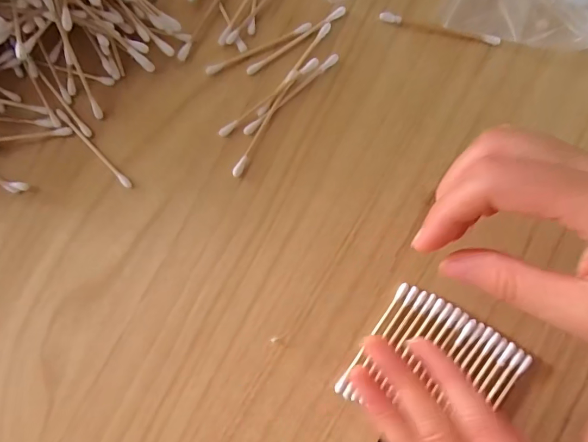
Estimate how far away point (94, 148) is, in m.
0.256
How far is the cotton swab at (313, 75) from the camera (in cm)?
25.1
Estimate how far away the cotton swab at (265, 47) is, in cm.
25.6
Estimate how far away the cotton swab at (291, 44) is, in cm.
25.5
